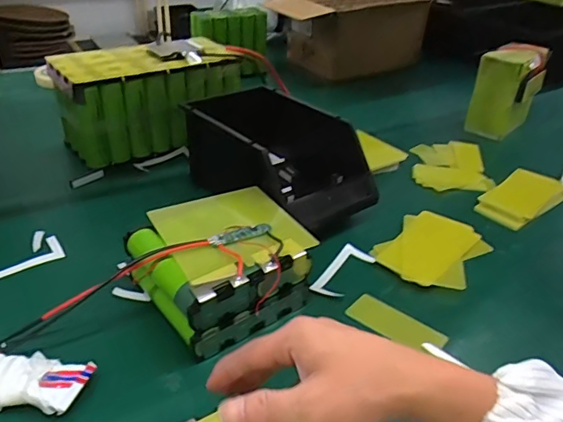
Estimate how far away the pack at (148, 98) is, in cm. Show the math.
Endpoints: (56, 102), (241, 79)
True size ≈ 30.4 cm
Size in pixels = √((241 − 56)² + (102 − 79)²) = 186 px
Focal length ≈ 490 px
Distance from the camera = focal length × true size / size in pixels = 490 × 30.4 / 186 = 80.1 cm
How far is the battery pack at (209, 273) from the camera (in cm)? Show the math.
Endpoints: (151, 300), (297, 221)
True size ≈ 17.6 cm
Size in pixels = √((297 − 151)² + (300 − 221)²) = 166 px
Distance from the camera = focal length × true size / size in pixels = 490 × 17.6 / 166 = 52.0 cm
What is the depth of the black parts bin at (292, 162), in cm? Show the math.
Endpoints: (186, 117), (379, 198)
True size ≈ 29.3 cm
Size in pixels = √((379 − 186)² + (198 − 117)²) = 209 px
Distance from the camera = focal length × true size / size in pixels = 490 × 29.3 / 209 = 68.7 cm
